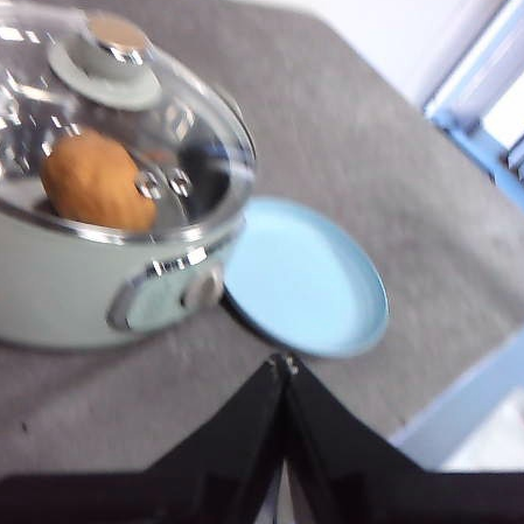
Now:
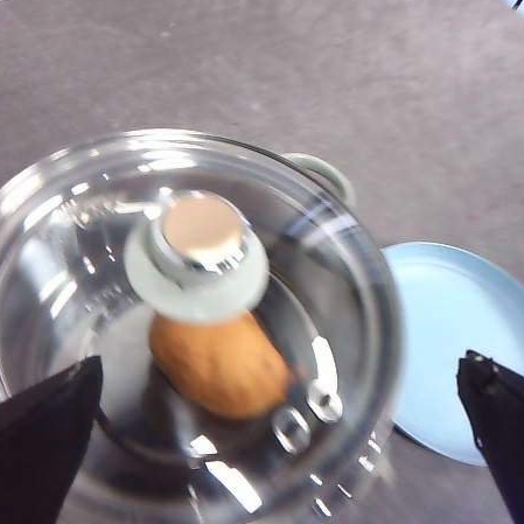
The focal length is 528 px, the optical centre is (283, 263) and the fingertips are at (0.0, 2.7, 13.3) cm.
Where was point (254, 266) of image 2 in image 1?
[149, 86]
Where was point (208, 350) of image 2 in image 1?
[92, 168]
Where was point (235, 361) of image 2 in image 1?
[113, 178]
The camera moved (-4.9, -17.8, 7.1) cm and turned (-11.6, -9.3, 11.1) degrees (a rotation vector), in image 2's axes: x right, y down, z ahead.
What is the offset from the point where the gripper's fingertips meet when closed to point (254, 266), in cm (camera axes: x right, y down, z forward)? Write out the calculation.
In image 1: (149, 86)
Lens distortion: small
Corrected for the turn = (149, 86) rotated by (11.6, 9.3, -11.1) degrees = (186, -11)
Disparity in y = -11 - 266 = -277 px
Pixels from centre = -11 - 263 = -274 px
Depth = (focal length * move down - pixels from centre * move ahead) / disparity = (528 * (-17.8) - (-274) * 7.1) / (-277) = (-9398.4 - (-1945.4)) / (-277) = -7453 / (-277) = 26.9 cm
Right of the camera = (x - centre x) * depth / focal length = (254 - 283) * 26.9 / 528 = -1.5 cm
Down from the camera = (y - centre y) * depth / focal length = (266 - 263) * 26.9 / 528 = 0.2 cm
From the fingertips = (right, down, depth) - fingertips = (-1.5, 0.2, 26.9) - (0.0, 2.7, 13.3) = (-1.5, -2.5, 13.6) cm
Would the fingertips close on that exact spot? no
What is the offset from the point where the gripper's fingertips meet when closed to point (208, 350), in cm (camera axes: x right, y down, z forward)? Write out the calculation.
In image 1: (92, 168)
Lens distortion: small
Corrected for the turn = (92, 168) rotated by (11.6, 9.3, -11.1) degrees = (152, 91)
Disparity in y = 91 - 350 = -259 px
Pixels from centre = 91 - 263 = -172 px
Depth = (focal length * move down - pixels from centre * move ahead) / disparity = (528 * (-17.8) - (-172) * 7.1) / (-259) = (-9398.4 - (-1221.2)) / (-259) = -8177.2 / (-259) = 31.6 cm
Right of the camera = (x - centre x) * depth / focal length = (208 - 283) * 31.6 / 528 = -4.5 cm
Down from the camera = (y - centre y) * depth / focal length = (350 - 263) * 31.6 / 528 = 5.2 cm
From the fingertips = (right, down, depth) - fingertips = (-4.5, 5.2, 31.6) - (0.0, 2.7, 13.3) = (-4.5, 2.5, 18.3) cm
Would the fingertips close on that exact spot? no
